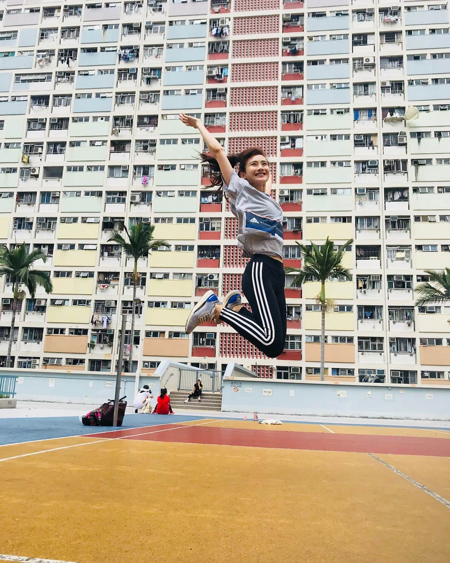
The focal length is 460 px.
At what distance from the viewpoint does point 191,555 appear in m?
2.17

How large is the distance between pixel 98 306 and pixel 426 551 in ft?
124

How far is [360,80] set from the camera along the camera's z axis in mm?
38969

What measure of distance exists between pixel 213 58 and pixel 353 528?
145ft

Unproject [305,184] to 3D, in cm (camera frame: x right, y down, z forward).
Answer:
(655, -791, 3788)

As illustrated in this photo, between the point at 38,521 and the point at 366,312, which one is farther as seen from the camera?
the point at 366,312

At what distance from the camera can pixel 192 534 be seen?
2461 mm

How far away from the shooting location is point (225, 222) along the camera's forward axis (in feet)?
124

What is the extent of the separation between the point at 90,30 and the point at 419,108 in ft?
101

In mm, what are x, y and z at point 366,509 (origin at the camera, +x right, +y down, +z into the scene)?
(962, 1551, 3152)

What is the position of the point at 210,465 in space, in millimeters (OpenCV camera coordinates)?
(-153, 1961, 4941)

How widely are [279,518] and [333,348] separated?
3289 cm

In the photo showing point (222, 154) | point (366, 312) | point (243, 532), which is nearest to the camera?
point (243, 532)

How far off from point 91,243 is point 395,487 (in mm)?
37809

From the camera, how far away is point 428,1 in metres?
39.6

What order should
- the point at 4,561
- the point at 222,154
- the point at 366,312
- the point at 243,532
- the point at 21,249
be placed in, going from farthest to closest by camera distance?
the point at 366,312 → the point at 21,249 → the point at 222,154 → the point at 243,532 → the point at 4,561

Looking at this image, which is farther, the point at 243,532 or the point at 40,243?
the point at 40,243

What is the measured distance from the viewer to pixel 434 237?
35656mm

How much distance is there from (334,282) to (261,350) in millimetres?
32772

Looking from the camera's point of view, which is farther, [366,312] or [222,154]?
[366,312]

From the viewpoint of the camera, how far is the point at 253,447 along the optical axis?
23.3 ft

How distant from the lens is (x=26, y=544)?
221 cm

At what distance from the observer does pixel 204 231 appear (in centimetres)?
3819
